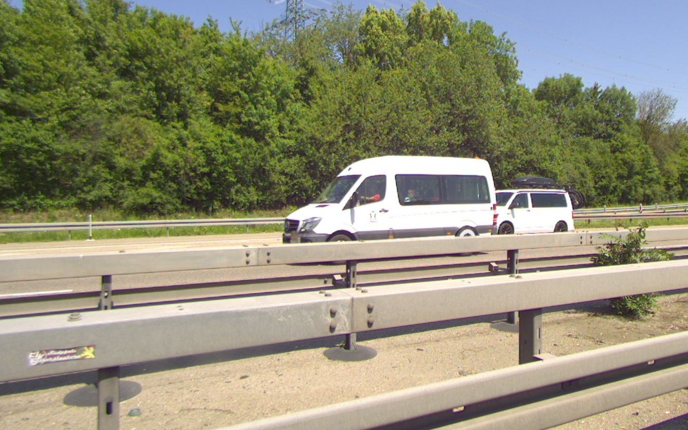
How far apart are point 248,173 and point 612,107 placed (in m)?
47.1

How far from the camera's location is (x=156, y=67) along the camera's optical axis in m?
31.5

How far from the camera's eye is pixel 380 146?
38.9 metres

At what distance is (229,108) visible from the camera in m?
33.1

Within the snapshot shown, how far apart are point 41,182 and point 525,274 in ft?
89.7

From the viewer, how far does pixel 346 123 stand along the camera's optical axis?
38144 millimetres

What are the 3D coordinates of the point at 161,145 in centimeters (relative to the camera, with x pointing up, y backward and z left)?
(371, -2946, 995)

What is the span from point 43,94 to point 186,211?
29.0 ft

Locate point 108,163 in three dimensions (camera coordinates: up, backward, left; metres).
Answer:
(2.97, -32.04, 13.81)

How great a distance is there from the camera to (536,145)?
153ft

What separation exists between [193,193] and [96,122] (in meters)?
6.09

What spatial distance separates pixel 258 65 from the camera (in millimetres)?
33195

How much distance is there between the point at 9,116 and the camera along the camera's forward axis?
26.1 metres

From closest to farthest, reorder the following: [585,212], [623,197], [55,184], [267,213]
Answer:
[585,212], [55,184], [267,213], [623,197]

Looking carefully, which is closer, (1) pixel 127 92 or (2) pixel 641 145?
(1) pixel 127 92

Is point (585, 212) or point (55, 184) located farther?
point (55, 184)

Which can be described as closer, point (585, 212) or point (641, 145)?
point (585, 212)

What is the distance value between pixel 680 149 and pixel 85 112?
7195cm

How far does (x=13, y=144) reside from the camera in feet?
84.6

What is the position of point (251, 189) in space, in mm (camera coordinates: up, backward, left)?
(1527, -32622, 5652)

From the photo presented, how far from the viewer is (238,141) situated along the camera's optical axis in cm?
3166

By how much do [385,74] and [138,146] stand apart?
669 inches

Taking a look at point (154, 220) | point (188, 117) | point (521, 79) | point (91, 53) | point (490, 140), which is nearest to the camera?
point (154, 220)
